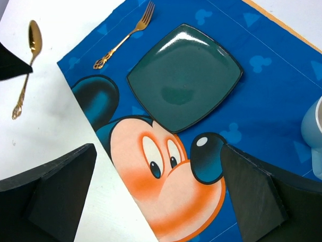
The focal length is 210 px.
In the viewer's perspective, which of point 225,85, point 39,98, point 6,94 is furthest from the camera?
point 6,94

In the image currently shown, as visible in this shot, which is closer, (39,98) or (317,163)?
(317,163)

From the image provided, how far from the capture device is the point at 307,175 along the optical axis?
0.31 meters

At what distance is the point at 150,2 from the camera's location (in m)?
0.48

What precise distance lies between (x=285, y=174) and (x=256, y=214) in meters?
0.02

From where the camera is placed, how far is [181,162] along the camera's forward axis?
1.233 feet

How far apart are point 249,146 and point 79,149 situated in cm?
29.4

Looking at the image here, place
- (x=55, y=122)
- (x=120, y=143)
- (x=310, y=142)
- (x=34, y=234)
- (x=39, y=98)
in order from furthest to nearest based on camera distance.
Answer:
(x=39, y=98) → (x=55, y=122) → (x=120, y=143) → (x=310, y=142) → (x=34, y=234)

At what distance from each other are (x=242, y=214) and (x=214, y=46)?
13.41 inches

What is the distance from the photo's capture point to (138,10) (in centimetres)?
49.4

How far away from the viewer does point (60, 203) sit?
0.319 feet

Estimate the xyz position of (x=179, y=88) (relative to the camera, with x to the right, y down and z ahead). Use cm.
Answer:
(3.5, -6.2, 40.1)

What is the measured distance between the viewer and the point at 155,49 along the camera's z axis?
0.43m

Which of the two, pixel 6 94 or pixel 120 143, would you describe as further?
pixel 6 94

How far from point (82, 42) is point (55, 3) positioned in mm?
205

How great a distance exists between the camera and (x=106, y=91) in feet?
1.53

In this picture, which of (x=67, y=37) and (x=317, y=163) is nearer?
(x=317, y=163)

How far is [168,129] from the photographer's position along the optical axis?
0.39 m

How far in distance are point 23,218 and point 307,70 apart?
1.361ft

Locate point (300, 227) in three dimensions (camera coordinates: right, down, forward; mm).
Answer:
(44, 33, 66)

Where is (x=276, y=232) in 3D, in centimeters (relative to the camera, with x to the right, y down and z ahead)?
(4.3, 4.2, 7.9)

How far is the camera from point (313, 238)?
64mm

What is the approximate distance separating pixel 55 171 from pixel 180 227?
0.31m
